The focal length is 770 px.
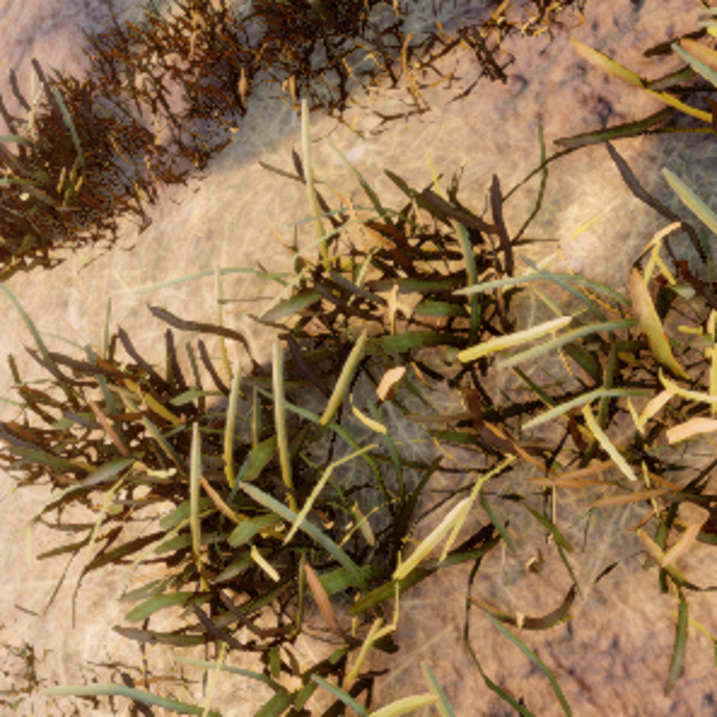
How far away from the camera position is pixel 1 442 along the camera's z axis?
6175 mm

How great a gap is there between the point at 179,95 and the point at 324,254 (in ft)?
9.73

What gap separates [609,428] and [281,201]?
2.75 meters

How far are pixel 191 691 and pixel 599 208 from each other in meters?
3.53

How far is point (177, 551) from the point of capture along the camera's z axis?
4.46 meters

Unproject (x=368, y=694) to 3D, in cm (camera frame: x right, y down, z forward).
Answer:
(1, 163, 394)

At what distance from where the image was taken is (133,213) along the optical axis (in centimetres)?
636

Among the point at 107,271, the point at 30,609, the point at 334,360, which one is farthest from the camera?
the point at 107,271

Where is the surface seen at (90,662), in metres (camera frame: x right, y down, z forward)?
(-1.62, 1.82, 4.52)

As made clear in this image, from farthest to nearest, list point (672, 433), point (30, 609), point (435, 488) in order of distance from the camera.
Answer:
point (30, 609)
point (435, 488)
point (672, 433)

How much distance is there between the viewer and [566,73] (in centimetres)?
475

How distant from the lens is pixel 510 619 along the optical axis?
11.7ft

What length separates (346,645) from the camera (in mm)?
4198

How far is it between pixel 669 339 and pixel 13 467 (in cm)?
410

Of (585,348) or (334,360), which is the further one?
(334,360)

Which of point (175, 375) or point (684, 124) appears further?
point (175, 375)

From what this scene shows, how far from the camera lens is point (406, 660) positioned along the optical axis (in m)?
4.04

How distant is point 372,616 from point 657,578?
134 centimetres

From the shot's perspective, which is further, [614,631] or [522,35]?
[522,35]

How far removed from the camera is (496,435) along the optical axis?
3819 millimetres

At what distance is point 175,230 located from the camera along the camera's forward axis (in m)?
6.02

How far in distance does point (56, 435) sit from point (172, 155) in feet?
8.69

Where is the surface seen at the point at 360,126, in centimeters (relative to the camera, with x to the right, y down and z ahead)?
(-1, -163, 540)
